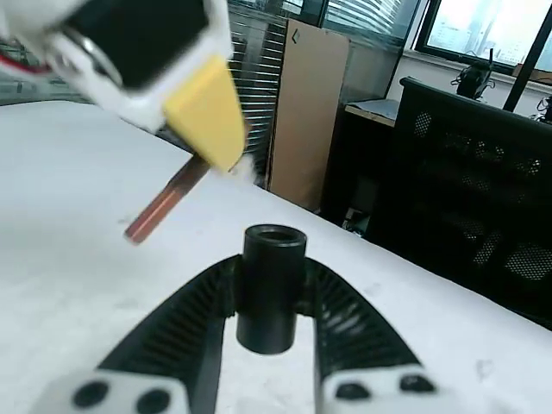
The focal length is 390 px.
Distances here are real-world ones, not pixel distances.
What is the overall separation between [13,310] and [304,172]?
1165 mm

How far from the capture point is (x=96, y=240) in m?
0.339

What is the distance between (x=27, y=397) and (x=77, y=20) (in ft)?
0.663

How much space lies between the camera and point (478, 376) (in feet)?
1.015

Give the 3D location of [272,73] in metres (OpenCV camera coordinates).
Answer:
(-0.032, -0.398, 1.161)

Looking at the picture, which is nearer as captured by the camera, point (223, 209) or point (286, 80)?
point (223, 209)

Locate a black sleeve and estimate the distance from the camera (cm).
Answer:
(272, 297), 11.7 cm

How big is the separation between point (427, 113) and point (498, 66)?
4.535 ft

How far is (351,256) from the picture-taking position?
429 mm

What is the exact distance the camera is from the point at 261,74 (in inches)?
45.36

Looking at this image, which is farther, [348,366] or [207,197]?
[207,197]

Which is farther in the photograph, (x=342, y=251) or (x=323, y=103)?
(x=323, y=103)

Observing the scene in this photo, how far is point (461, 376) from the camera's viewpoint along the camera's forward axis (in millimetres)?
304

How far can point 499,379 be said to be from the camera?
1.026ft

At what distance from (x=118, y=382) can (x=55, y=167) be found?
43.4 cm

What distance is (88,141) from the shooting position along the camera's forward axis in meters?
0.533

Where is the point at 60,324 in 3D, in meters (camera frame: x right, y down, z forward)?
(-0.143, 0.075, 0.251)

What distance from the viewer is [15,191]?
1.237ft
